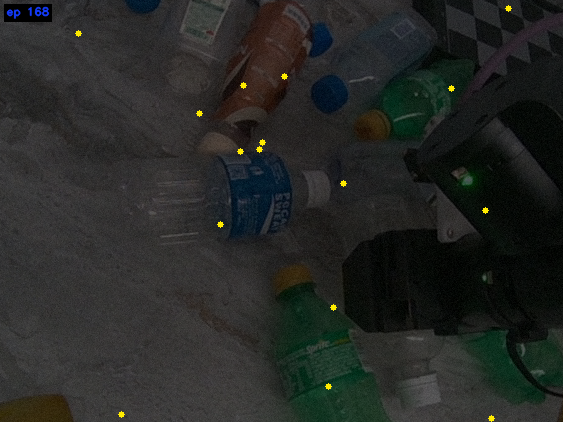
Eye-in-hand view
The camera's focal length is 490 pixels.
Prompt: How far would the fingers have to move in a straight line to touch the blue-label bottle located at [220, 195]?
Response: 25.4 cm in a straight line.

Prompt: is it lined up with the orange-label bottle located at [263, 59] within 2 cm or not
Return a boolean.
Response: False

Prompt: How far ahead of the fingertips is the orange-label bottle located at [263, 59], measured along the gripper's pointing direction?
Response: 35.5 cm more.

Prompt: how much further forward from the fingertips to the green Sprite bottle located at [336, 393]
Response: I'd say 17.0 cm.

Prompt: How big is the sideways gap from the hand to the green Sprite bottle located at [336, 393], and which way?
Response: My estimate is 1.6 cm right.

